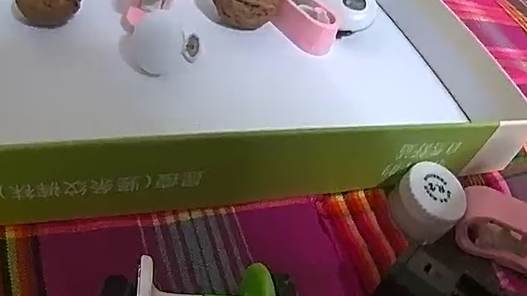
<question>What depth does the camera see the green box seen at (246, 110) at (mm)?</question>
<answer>Looks like 192 millimeters.</answer>
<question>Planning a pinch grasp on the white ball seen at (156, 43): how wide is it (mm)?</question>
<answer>Roughly 23 millimeters.</answer>
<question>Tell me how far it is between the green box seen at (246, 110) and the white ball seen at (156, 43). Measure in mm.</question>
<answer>They're about 45 millimeters apart.</answer>
